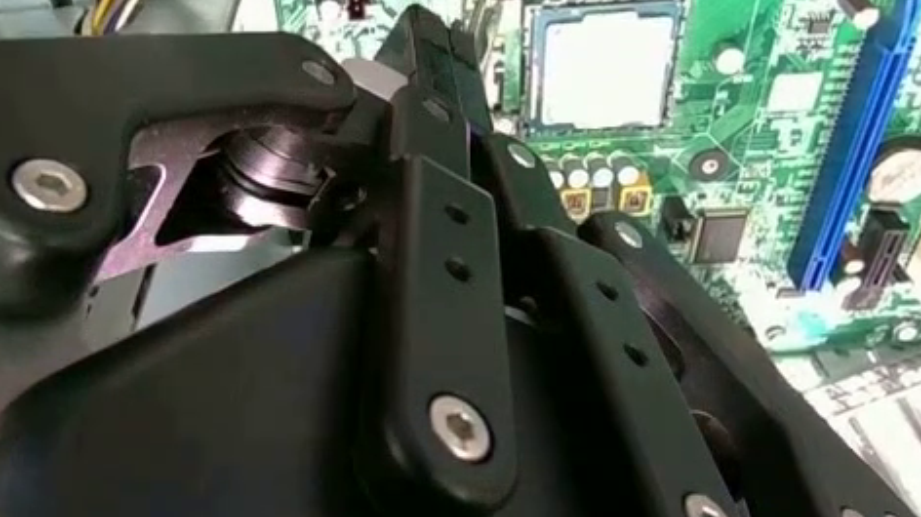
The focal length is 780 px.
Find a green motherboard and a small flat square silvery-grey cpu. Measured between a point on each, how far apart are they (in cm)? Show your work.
Green motherboard: at (760, 2), depth ≈ 20.4 cm
Small flat square silvery-grey cpu: at (603, 69), depth ≈ 21.0 cm
Difference in the image plane ≈ 4.3 cm
Depth difference = 21.0 − 20.4 = 0.6 cm
Total distance = √(difference in the image plane² + depth difference²) = √(4.3² + 0.6²) = 4.3 cm
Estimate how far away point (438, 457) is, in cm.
6.5
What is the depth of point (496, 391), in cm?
7.6
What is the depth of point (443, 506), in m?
0.064
